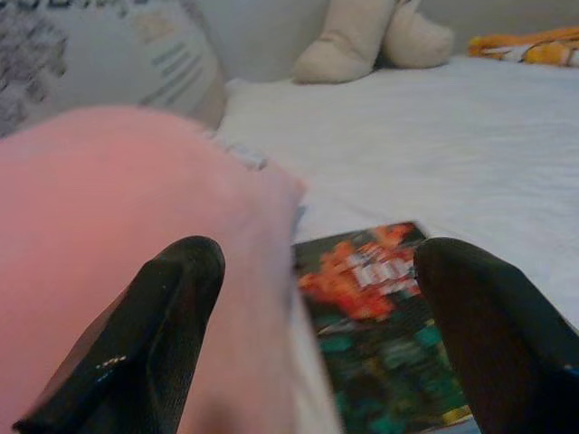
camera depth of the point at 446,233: 379 millimeters.
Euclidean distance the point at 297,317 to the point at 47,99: 333 millimeters.
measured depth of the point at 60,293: 130 millimeters.
